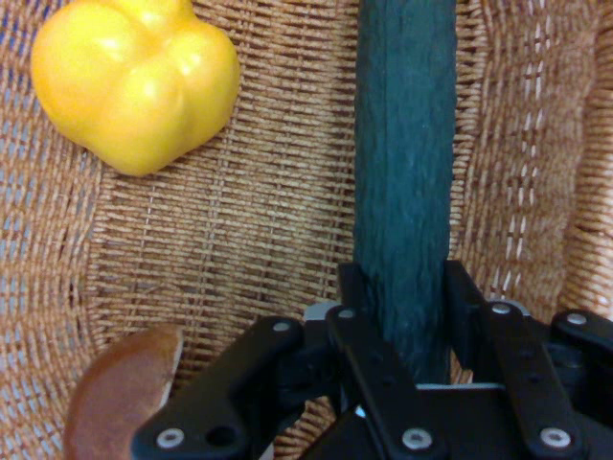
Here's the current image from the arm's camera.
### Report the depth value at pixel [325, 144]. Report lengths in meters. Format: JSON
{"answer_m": 0.266}

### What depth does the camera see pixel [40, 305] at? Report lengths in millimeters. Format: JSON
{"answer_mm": 278}

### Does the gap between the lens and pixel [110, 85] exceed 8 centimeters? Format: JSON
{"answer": true}

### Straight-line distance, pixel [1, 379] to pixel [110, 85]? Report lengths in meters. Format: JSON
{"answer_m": 0.144}

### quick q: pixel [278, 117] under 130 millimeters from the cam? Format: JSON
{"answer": false}

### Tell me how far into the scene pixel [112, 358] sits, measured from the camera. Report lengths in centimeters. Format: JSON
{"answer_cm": 22.8}

